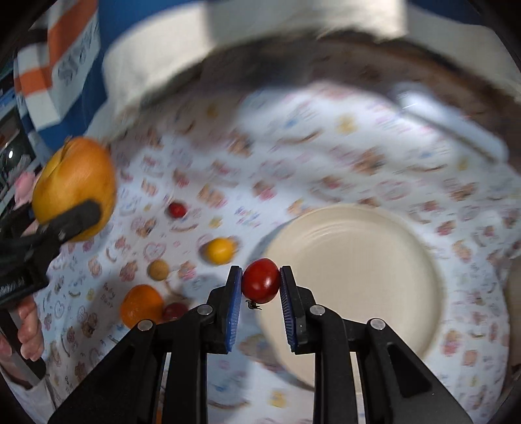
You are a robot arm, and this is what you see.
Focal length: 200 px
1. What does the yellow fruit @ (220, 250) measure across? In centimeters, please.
I'd say 3.1 cm.
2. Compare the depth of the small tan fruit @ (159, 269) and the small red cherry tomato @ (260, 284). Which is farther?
It's the small tan fruit.
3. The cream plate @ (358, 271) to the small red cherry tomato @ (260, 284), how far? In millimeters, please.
The distance is about 128 mm.
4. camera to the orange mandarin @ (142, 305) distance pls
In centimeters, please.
I'd estimate 14.3 cm.
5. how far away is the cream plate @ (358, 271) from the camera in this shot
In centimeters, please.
That's 18.3 cm.
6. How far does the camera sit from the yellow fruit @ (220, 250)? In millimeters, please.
Somewhere near 198 mm.
